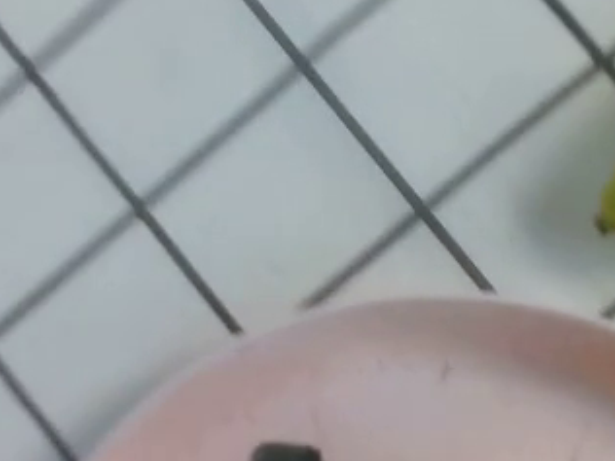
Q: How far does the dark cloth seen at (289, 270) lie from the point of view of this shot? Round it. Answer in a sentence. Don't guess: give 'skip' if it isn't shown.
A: skip
